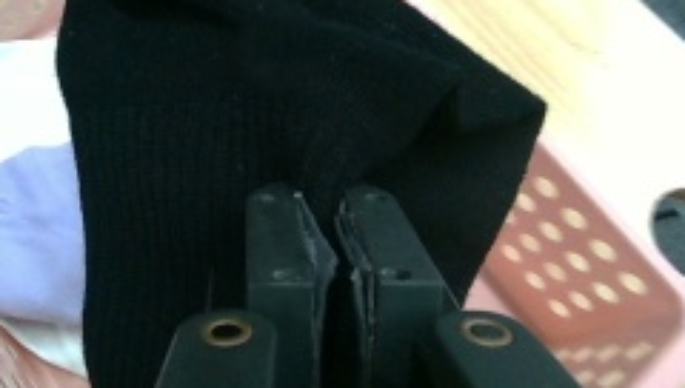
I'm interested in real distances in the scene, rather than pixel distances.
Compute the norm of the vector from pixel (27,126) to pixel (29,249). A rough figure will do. 0.07 m
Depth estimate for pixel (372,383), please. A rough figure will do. 0.08 m
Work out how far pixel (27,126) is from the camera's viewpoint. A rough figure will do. 0.27 m
